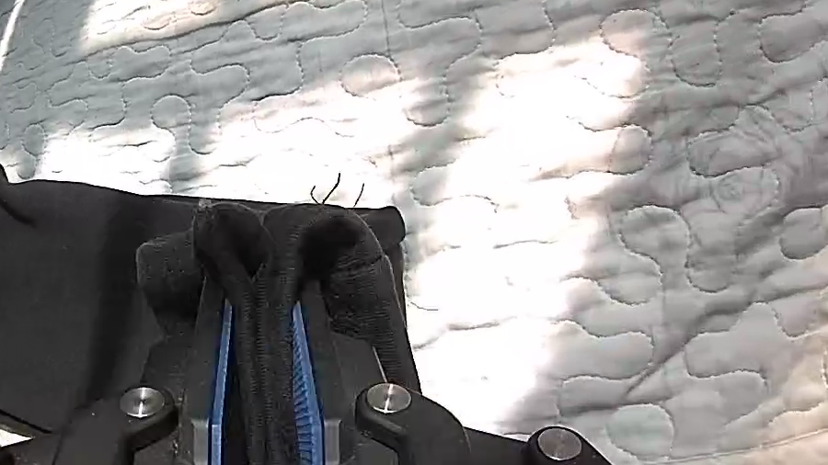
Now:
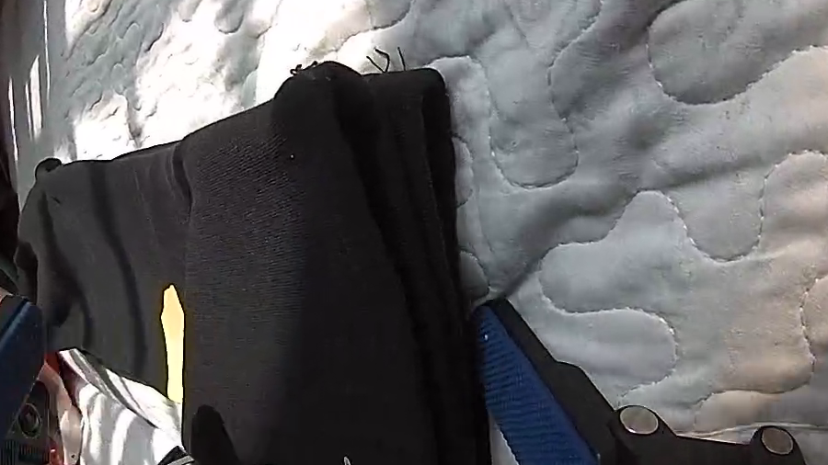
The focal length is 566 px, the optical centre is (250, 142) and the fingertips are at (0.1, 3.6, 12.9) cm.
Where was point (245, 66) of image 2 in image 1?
[429, 160]
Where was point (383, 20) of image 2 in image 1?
[618, 169]
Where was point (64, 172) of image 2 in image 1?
[59, 190]
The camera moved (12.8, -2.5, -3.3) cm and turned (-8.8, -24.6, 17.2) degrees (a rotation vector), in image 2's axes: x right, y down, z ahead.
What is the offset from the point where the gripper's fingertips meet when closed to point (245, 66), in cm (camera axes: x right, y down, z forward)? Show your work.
Match in image 1: (429, 160)
Lens distortion: small
Without the rotation = (429, 160) rotated by (8.8, 24.6, -17.2) degrees = (746, -50)
Parallax in x = 746 - 245 = 501 px
Pixels from centre = 746 - 250 = 496 px
Depth = (focal length * move right - pixels from centre * move ahead) / parallax = (566 * 12.8 - 496 * (-3.3)) / 501 = (7244.8 - (-1636.8)) / 501 = 8881.6 / 501 = 17.7 cm
Right of the camera = (x - centre x) * depth / focal length = (245 - 250) * 17.7 / 566 = -0.2 cm
Down from the camera = (y - centre y) * depth / focal length = (66 - 142) * 17.7 / 566 = -2.4 cm
From the fingertips = (right, down, depth) - fingertips = (-0.2, -2.4, 17.7) - (0.1, 3.6, 12.9) = (-0.3, -6.0, 4.8) cm
Would closing now pinch that exact spot? no
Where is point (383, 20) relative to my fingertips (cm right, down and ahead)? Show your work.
Match in image 1: (618, 169)
Lens distortion: too large to triangulate
Depth ~ 11.5 cm
Right of the camera ~ 2.8 cm
Down from the camera ~ -2.6 cm
From the fingertips = (right, down, depth) - fingertips = (2.8, -2.6, 11.5) - (0.1, 3.6, 12.9) = (2.7, -6.2, -1.4) cm
Would closing now pinch that exact spot? no
